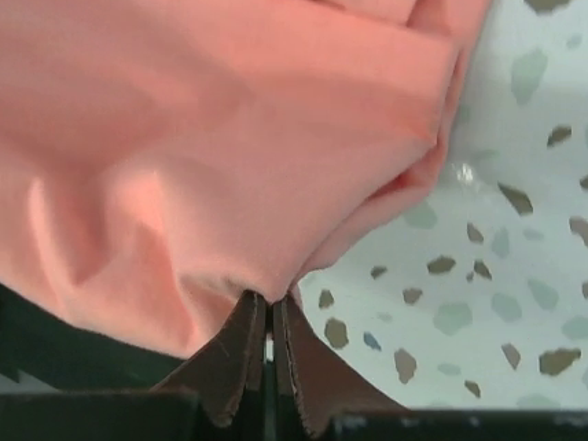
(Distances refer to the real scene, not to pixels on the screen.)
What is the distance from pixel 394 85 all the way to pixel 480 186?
6.0 cm

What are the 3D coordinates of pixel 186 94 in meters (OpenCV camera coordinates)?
(-0.048, -0.056, 0.241)

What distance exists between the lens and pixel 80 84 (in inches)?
8.93

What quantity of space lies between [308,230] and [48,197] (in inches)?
3.49

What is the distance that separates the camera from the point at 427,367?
28.2 centimetres

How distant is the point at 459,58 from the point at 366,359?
16.4cm

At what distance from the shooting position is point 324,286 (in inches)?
11.70

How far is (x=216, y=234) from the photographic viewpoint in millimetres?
153

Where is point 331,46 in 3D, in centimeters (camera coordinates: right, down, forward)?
(1.6, -7.5, 23.5)

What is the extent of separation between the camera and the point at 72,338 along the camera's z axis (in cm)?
41.2

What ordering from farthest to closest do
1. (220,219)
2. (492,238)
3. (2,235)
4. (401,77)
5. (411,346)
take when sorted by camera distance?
(411,346), (492,238), (401,77), (2,235), (220,219)

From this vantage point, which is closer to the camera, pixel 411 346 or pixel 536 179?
pixel 536 179

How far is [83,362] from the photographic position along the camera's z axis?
414mm

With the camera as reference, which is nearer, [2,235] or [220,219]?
[220,219]

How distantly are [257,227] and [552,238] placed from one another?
147mm

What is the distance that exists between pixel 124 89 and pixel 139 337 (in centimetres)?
12.0

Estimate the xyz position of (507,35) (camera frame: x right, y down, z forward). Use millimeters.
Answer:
(86, -75, 222)

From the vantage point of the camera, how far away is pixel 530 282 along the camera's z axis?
246 mm

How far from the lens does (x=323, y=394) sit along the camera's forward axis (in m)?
0.08

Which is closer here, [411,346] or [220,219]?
[220,219]

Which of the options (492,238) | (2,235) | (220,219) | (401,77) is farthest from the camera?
(492,238)

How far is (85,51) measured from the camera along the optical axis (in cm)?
24.0

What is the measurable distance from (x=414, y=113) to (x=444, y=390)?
14.8 cm
